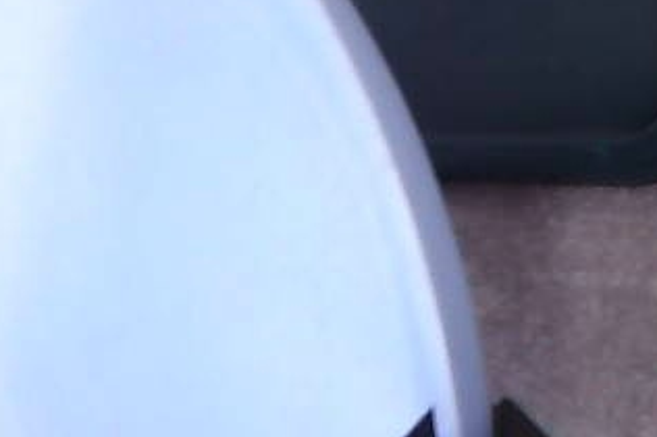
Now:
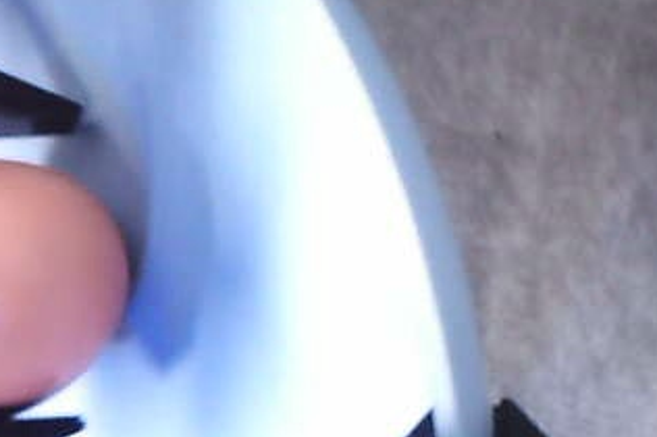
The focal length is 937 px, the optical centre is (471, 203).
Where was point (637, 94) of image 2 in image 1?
hidden
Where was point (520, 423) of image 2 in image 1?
on the gripper
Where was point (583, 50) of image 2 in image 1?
hidden
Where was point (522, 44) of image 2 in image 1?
hidden
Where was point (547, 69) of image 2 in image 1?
hidden
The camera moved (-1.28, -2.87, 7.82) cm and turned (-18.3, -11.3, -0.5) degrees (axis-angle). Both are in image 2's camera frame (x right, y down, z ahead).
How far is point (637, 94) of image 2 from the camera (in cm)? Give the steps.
Same point in image 1: hidden, so can't triangulate
Estimated depth ≈ 19.7 cm
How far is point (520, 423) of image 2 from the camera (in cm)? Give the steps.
Same point in image 1: it moves with the camera, so can't triangulate
Estimated depth ≈ 11.5 cm
